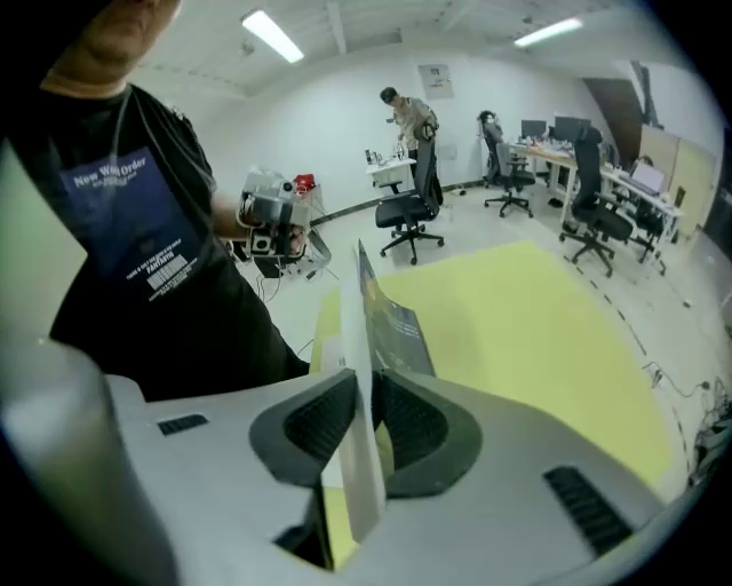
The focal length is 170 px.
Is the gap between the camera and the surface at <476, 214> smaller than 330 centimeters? yes
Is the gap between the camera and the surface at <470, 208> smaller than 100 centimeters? no
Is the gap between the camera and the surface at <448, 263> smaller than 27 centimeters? no
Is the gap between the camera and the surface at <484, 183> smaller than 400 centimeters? yes
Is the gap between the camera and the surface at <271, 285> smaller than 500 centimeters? yes
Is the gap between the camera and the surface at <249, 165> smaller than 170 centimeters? no
